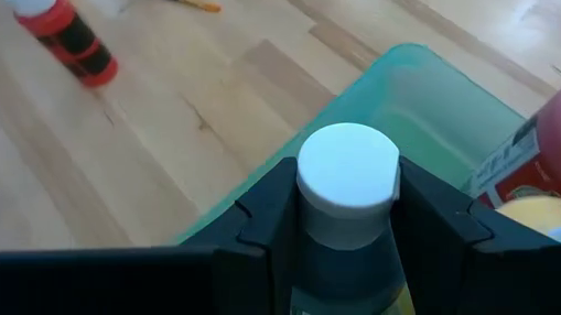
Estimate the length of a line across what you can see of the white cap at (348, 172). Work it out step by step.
Physical size: about 3.2 cm
Edge pixels: (348, 123), (348, 249)
Size in the image = 249 - 123 = 126 px
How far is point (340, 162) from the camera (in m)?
0.089
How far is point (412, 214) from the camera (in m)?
0.084
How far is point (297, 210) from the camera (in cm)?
9.4
